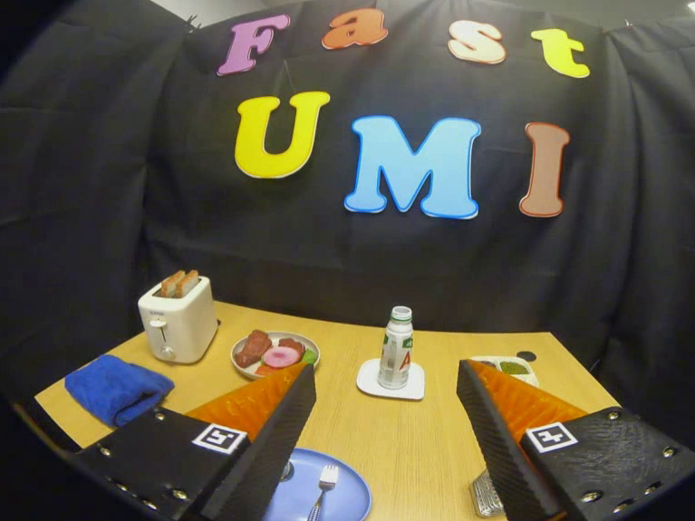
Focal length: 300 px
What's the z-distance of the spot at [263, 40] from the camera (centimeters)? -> Its depth is about 57.1 cm.
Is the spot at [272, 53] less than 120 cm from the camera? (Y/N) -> Y
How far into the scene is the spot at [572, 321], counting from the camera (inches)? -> Around 21.3 in.
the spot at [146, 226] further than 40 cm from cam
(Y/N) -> Y
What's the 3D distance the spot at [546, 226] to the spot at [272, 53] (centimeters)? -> It comes to 83.5 cm.
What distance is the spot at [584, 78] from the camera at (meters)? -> I'd estimate 0.407 m.
